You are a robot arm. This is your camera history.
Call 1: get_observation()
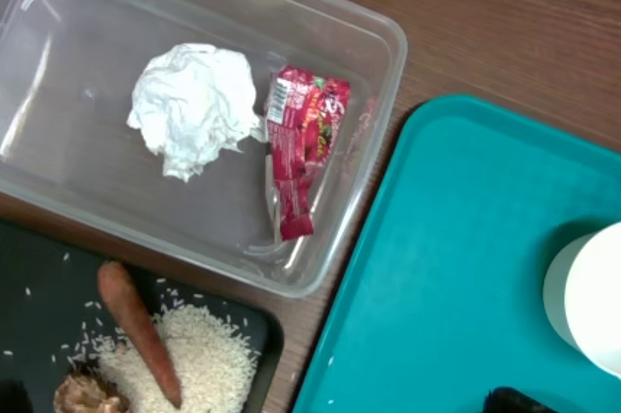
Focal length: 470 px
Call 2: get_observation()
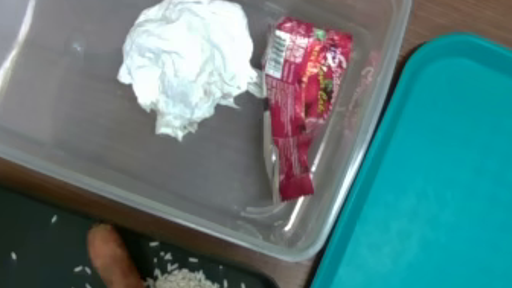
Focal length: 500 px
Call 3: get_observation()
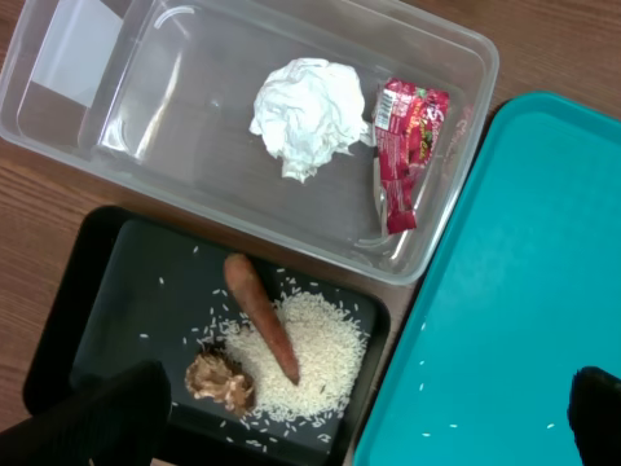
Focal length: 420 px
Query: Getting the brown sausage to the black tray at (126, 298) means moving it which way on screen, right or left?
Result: left
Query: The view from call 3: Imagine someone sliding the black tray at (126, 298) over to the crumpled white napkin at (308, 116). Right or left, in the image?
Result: right
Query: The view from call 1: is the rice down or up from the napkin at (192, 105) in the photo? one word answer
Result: down
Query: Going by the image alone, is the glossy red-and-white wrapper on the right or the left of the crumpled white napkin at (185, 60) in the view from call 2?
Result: right
